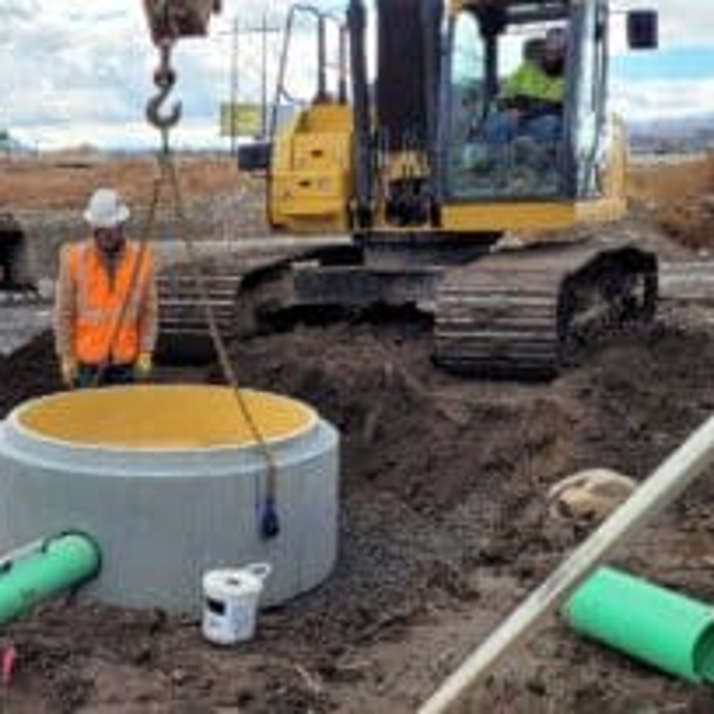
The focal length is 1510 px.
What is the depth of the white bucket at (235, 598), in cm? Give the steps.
Edge pixels: (235, 566), (235, 644)
True size ≈ 29.1 cm
Size in the image = 644 − 566 = 78 px
Distance = focal length × true size ÷ size in the image = 1510 × 29.1 ÷ 78 = 563.3 cm
